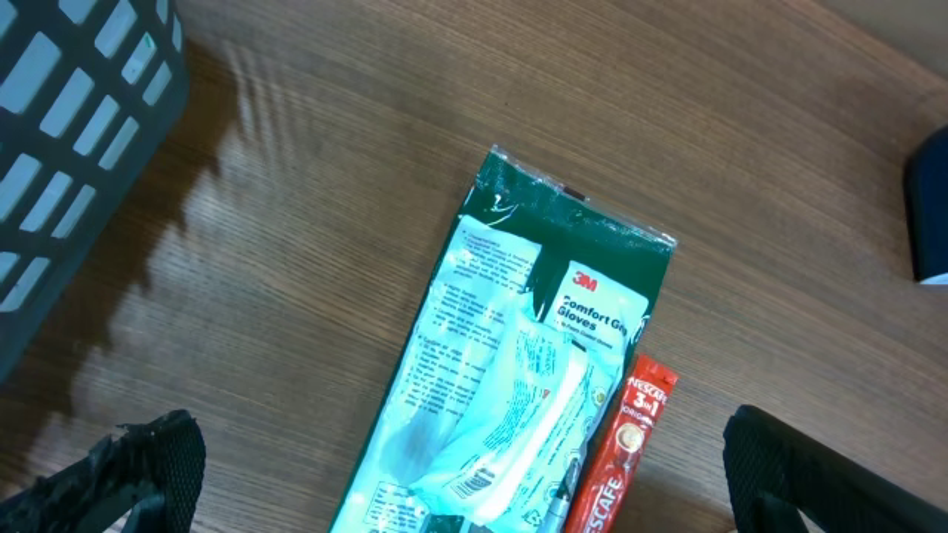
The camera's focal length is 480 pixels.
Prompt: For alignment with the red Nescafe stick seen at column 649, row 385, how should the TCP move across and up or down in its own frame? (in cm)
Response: The gripper should go 11.0 cm to the right and 12.8 cm down.

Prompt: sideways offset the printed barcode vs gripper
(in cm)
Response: From here, 0.4 cm to the right.

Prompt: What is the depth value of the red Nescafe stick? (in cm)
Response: About 30.3 cm.

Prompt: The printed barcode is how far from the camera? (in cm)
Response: It's about 24.0 cm away.

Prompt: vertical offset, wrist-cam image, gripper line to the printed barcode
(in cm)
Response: Should be 12.9 cm down.

